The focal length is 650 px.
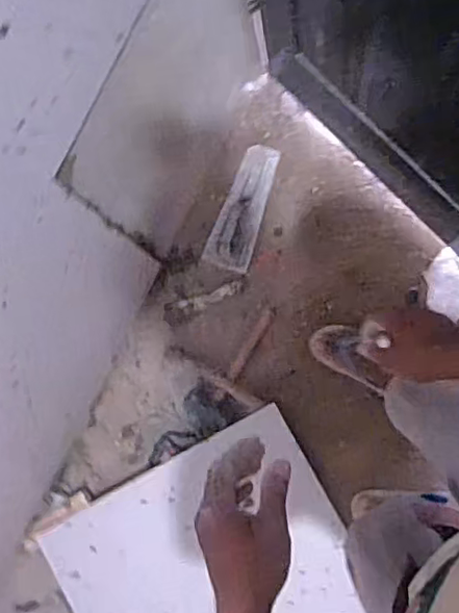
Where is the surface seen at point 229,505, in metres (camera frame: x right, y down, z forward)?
(0.000, 0.162, 0.525)

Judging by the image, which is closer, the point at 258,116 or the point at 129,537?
the point at 129,537

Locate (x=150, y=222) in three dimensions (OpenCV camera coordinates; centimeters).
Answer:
(-17.3, -18.4, 143.0)

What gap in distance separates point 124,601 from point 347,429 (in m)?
0.62

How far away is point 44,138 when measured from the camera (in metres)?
0.86

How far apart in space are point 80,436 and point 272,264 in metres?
0.60

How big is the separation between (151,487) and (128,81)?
86.3cm

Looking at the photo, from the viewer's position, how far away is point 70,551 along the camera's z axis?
1.45 meters

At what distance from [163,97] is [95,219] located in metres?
0.32

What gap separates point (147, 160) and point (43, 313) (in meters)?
0.42

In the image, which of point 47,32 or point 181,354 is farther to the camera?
point 181,354

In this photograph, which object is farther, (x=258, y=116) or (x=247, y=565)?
(x=258, y=116)

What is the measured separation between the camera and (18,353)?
106.6cm

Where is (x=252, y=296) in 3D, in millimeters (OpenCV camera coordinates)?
(54, -24, 1518)

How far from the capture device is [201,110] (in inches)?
54.96

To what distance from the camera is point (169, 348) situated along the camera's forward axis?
1.53 meters

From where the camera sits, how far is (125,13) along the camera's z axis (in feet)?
3.03

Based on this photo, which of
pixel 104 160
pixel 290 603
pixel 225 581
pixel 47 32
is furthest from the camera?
pixel 290 603

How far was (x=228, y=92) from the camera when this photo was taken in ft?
4.78

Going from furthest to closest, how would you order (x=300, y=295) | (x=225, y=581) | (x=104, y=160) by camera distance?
(x=300, y=295) > (x=104, y=160) > (x=225, y=581)

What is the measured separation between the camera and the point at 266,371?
1.48 m

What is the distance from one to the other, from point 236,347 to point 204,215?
0.33m

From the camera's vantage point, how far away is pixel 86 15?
838mm
